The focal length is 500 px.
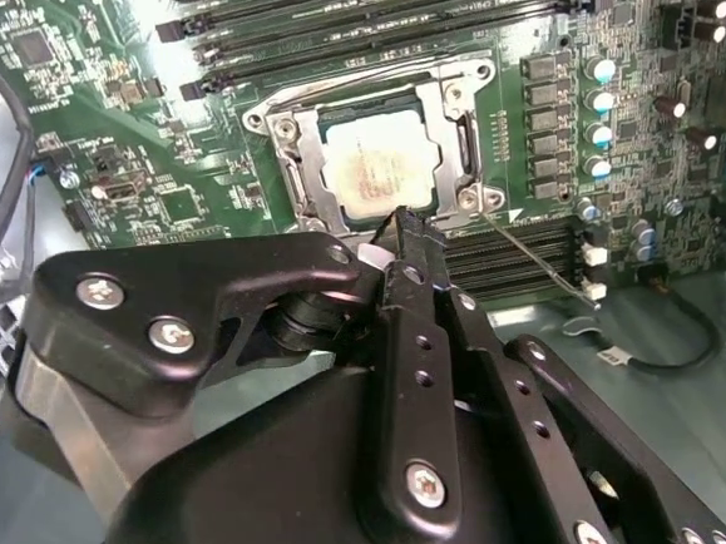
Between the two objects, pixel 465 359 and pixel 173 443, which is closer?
pixel 173 443

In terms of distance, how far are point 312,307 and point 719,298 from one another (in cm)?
21.2

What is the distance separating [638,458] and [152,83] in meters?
0.20

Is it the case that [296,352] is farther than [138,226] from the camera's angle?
No

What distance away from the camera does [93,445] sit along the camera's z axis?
65 mm

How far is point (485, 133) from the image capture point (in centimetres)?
20.7

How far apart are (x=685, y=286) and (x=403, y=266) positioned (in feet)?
0.62

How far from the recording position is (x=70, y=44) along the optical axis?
190 millimetres

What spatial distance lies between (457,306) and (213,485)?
0.255ft

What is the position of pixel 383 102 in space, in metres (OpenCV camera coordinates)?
(0.008, -0.068, 0.198)

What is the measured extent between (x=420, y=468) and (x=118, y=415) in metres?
0.04

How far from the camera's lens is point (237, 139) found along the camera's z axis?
0.21m

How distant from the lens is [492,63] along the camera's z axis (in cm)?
19.2

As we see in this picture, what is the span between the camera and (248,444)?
0.209ft

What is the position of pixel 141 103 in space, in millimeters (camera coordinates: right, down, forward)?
(-90, -68, 201)

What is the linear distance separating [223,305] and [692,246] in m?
0.24

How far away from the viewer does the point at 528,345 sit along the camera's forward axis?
0.391 ft

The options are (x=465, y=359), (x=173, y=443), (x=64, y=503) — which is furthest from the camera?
(x=64, y=503)

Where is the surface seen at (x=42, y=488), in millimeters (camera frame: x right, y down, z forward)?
(-143, 97, 224)

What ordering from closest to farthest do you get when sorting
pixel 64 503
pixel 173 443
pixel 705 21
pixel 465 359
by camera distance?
pixel 173 443, pixel 465 359, pixel 705 21, pixel 64 503

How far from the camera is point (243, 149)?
211 mm

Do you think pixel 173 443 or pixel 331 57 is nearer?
pixel 173 443

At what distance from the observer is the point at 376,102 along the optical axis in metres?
0.20
